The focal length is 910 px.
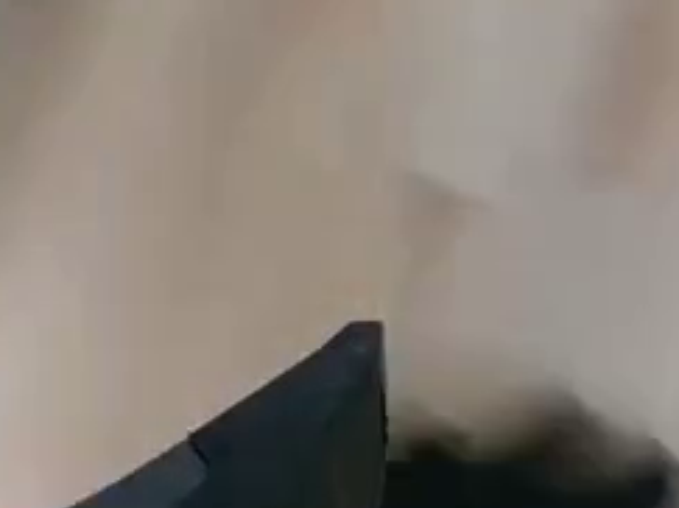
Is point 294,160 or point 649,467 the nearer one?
point 649,467

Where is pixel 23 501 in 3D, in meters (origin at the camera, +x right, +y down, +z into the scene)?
(-0.109, 0.087, 0.349)

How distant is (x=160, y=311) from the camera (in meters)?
0.352

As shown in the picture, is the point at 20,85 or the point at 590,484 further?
the point at 20,85

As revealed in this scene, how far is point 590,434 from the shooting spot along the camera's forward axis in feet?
1.061

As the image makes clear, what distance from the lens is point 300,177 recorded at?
0.351 metres

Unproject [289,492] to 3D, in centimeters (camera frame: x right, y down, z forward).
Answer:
(-0.4, 1.8, 7.2)

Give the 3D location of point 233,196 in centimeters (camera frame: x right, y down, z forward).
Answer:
(-3.8, -2.2, 35.4)

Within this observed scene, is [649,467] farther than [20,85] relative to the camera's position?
No

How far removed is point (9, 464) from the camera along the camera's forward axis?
1.153ft

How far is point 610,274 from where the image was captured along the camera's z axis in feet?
1.083

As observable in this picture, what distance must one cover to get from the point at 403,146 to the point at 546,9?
0.079 m

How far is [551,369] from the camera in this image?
1.078ft

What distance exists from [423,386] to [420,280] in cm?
3.9

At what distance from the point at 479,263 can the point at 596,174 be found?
5.7cm

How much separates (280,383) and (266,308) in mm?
258

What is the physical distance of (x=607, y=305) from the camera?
12.95 inches

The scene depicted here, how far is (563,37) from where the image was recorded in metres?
0.345

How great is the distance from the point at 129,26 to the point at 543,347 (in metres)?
0.202

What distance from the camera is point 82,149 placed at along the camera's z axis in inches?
14.34

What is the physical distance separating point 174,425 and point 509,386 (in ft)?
0.400
